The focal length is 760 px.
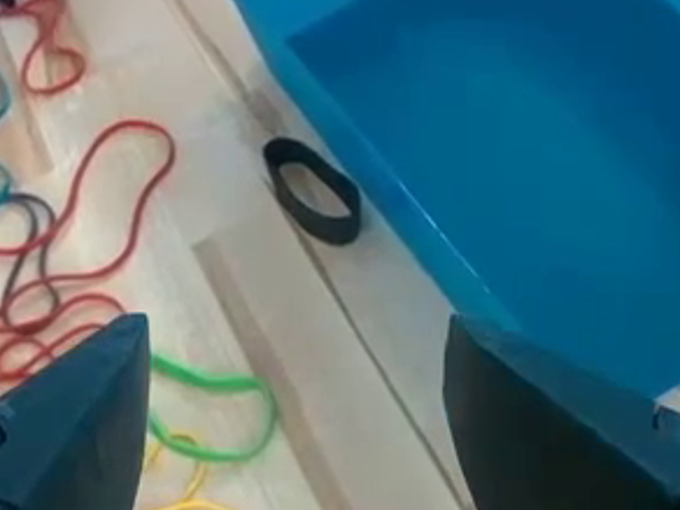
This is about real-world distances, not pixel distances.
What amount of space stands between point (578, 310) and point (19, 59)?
1.047 ft

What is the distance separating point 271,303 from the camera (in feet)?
1.053

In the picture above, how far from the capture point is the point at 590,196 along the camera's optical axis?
0.324 meters

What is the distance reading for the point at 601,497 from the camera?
75 millimetres

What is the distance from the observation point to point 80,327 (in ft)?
1.066

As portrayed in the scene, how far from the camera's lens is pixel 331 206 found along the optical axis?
340 mm

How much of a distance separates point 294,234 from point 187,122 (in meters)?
0.087

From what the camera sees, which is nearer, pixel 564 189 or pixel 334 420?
pixel 334 420

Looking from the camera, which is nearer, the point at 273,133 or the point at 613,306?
the point at 613,306

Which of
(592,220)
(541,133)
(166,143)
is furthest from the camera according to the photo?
(166,143)

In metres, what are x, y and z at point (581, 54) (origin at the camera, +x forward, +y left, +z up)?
(0.359, -0.108, 0.091)

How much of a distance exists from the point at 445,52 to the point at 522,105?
47 millimetres

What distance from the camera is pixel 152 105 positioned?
379mm

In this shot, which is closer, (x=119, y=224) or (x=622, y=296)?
(x=622, y=296)

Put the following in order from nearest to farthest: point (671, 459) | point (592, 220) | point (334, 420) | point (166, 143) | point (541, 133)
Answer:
point (671, 459) < point (334, 420) < point (592, 220) < point (541, 133) < point (166, 143)

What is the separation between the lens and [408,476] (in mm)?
283

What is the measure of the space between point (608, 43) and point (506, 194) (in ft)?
0.305

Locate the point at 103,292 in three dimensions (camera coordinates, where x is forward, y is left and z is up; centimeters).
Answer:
(33.2, 10.6, -1.7)

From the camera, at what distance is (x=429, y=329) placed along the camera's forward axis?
30.8 cm

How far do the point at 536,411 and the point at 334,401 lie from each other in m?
0.218

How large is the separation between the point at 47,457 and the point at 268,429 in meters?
0.238

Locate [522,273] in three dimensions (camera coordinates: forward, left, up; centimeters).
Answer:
(31.2, -7.0, -0.7)

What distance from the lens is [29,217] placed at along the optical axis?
356 millimetres
